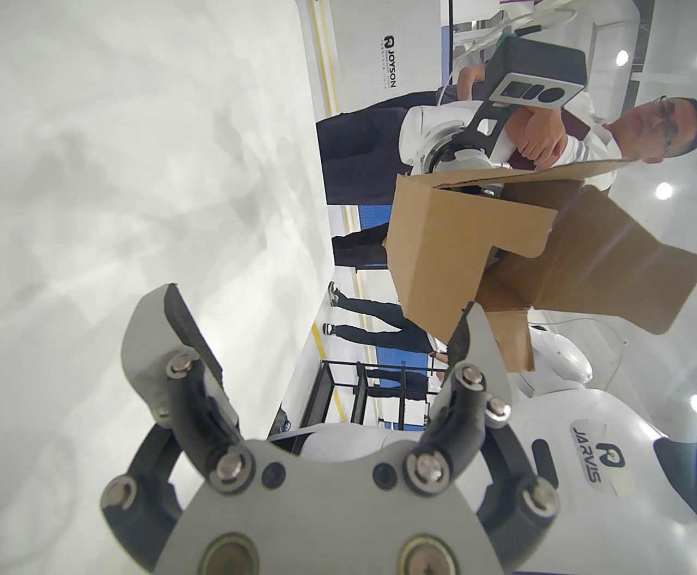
Euclidean the surface at (163, 318)–the surface at (418, 346) (centimetres)	226.5
the surface at (359, 73) z distance from camera (centimetres)	235.2
the surface at (353, 283) z distance from camera (centimetres)	352.7
which farther the surface at (549, 417) vs the surface at (418, 346)	surface at (418, 346)
distant one of the surface at (216, 81), the surface at (241, 117)	surface at (241, 117)
the surface at (163, 318) camera distance (centimetres)	8.1
